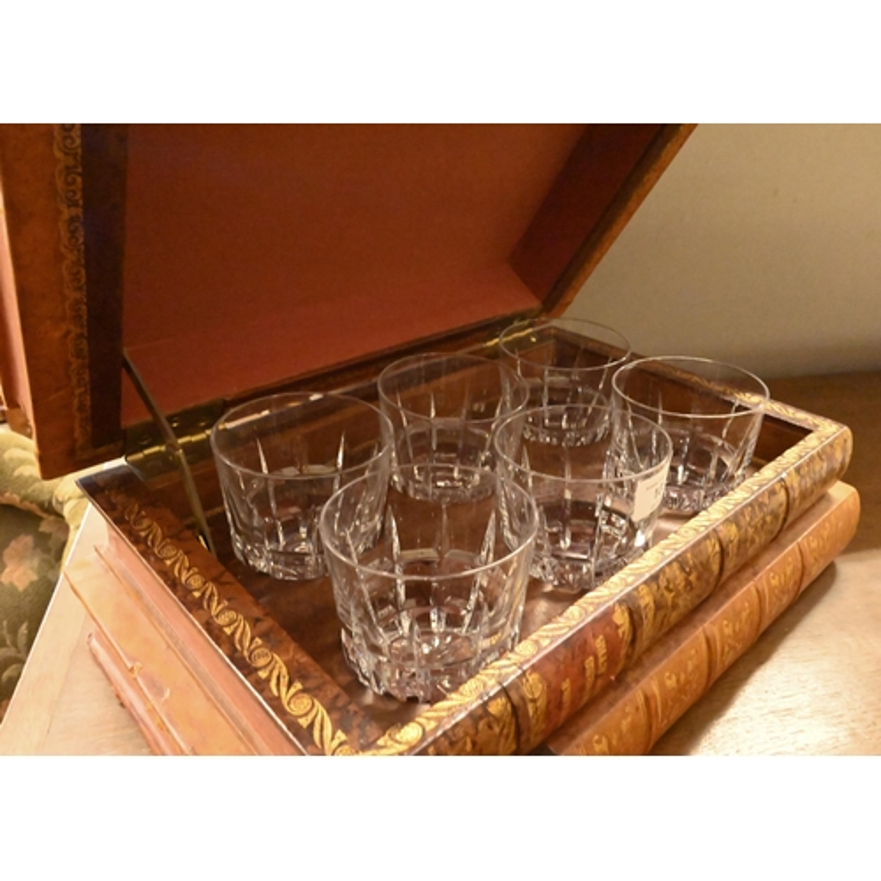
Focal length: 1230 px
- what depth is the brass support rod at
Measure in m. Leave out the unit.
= 0.61
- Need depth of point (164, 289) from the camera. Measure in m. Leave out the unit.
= 0.64
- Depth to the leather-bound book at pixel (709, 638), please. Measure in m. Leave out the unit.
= 0.59
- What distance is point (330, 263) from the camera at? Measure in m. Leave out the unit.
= 0.72
